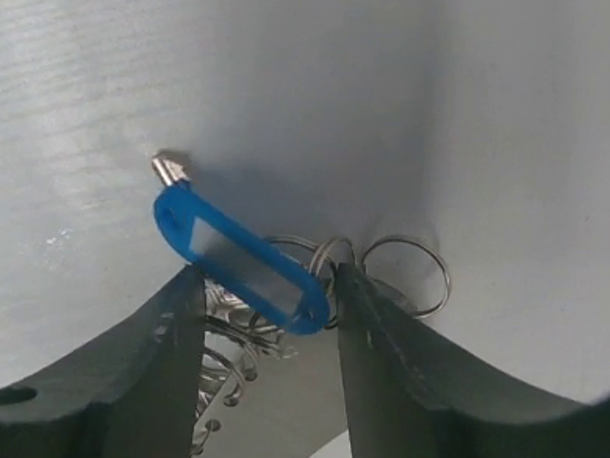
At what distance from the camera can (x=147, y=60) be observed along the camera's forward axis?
0.131m

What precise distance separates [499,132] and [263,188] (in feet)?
0.185

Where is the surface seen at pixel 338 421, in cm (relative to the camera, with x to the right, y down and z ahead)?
(1.0, 5.6, 18.0)

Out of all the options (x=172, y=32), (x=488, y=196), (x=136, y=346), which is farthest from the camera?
(x=488, y=196)

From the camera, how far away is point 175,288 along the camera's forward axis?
12.4 cm

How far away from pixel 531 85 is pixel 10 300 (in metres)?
0.139

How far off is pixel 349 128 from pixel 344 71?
13mm

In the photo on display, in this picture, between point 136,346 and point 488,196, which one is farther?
point 488,196

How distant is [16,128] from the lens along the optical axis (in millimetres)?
136

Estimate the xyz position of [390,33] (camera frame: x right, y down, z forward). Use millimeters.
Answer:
(18, -42, 131)

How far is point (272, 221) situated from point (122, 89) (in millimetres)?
47

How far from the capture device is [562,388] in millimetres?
178

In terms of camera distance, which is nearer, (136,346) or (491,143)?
(136,346)

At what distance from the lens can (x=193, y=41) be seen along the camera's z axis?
13.0 cm

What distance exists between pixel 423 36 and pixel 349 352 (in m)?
0.069

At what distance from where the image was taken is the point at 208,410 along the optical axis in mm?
175

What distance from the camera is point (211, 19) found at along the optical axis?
0.420 ft

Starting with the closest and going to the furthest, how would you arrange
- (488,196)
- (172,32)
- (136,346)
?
(136,346) < (172,32) < (488,196)

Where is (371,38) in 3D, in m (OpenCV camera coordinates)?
(0.014, -0.041, 0.131)

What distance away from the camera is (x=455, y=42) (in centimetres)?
13.3

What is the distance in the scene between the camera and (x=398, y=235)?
0.153 m
